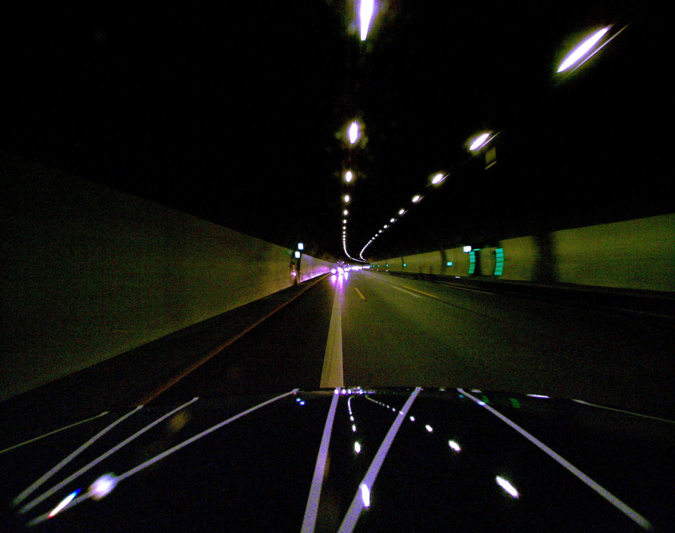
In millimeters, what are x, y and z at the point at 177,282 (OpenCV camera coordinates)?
(-4229, 357, 6226)

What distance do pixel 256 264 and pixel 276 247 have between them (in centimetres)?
315

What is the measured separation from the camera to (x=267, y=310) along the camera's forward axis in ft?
29.3

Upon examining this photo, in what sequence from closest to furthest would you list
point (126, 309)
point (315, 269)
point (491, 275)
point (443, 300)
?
point (126, 309) → point (443, 300) → point (491, 275) → point (315, 269)

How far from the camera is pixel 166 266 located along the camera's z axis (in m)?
5.83

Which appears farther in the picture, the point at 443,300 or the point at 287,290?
the point at 287,290

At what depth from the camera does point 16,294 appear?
122 inches

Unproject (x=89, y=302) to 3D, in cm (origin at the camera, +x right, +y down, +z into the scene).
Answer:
(-422, 56, 402)

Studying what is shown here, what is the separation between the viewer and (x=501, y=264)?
18.6 m

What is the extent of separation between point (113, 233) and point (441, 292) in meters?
12.6

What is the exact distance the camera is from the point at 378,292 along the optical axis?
13.6m

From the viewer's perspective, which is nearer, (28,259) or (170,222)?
(28,259)

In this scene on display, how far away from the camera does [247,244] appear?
1047cm

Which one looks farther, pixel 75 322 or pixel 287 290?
pixel 287 290

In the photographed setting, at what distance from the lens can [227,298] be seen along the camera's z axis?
8614 millimetres

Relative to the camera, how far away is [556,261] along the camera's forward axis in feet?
45.3

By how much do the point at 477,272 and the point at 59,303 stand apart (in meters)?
25.2

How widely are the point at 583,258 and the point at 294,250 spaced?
18433 millimetres

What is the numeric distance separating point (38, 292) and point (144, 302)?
1816mm

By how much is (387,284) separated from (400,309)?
9461 mm

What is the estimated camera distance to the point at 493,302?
900 centimetres

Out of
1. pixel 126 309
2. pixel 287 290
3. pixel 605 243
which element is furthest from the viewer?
pixel 287 290

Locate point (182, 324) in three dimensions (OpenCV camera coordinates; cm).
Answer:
(-403, 143, 612)
